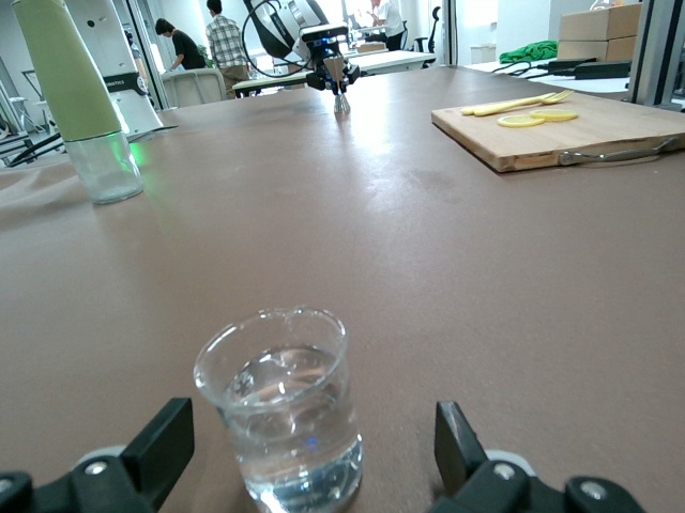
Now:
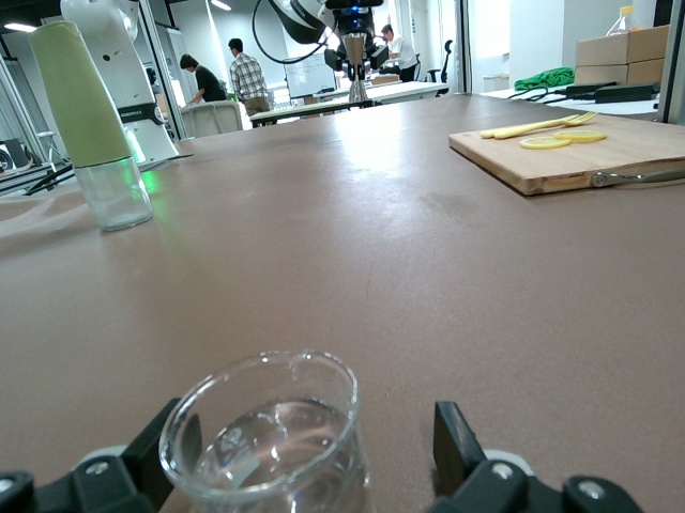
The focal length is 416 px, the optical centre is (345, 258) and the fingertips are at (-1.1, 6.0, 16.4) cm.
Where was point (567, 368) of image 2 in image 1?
[518, 323]
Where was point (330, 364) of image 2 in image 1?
[320, 316]
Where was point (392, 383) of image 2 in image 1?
[371, 337]
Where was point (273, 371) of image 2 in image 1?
[270, 326]
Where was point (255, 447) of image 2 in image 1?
[263, 385]
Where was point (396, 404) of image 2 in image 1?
[374, 354]
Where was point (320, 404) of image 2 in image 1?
[313, 349]
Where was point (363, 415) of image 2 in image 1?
[347, 362]
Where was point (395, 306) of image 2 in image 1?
[375, 273]
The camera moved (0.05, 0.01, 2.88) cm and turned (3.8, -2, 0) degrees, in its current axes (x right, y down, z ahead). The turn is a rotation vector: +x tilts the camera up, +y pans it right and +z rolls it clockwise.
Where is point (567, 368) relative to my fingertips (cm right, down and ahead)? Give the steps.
Match in image 1: (518, 323)
Lens distortion: small
With the camera's turn undone = (518, 323) rotated by (-3.8, 2, 0) degrees = (538, 353)
Disparity in x = 538 - 567 = -29 px
Pixels from centre = 538 - 345 = 193 px
Depth = (focal length × move right - pixels from centre × move ahead) / disparity = (416 × 0.05 - 193 × 2.88) / (-29) = (20.8 - 555.84) / (-29) = -535.04 / (-29) = 18.4 cm
Right of the camera ≈ 10.0 cm
Down from the camera ≈ 4.9 cm
From the fingertips = (right, down, depth) - fingertips = (10.0, 4.9, 18.4) - (-1.1, 6.0, 16.4) = (11.1, -1.1, 2.0) cm
Between the fingers? no
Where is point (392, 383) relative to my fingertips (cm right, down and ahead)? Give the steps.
Match in image 1: (371, 337)
Lens distortion: small
With the camera's turn undone = (371, 337) rotated by (-3.8, 2, 0) degrees = (386, 366)
Disparity in y = 366 - 383 = -17 px
Pixels from centre = 366 - 258 = 108 px
Depth = (focal length × move down - pixels from centre × move ahead) / disparity = (416 × 0.01 - 108 × 2.88) / (-17) = (4.16 - 311.04) / (-17) = -306.88 / (-17) = 18.1 cm
Right of the camera = (x - centre x) × depth / focal length = (392 - 345) × 18.1 / 416 = 2.0 cm
Down from the camera = (y - centre y) × depth / focal length = (383 - 258) × 18.1 / 416 = 5.4 cm
From the fingertips = (right, down, depth) - fingertips = (2.0, 5.4, 18.1) - (-1.1, 6.0, 16.4) = (3.1, -0.6, 1.7) cm
Between the fingers? no
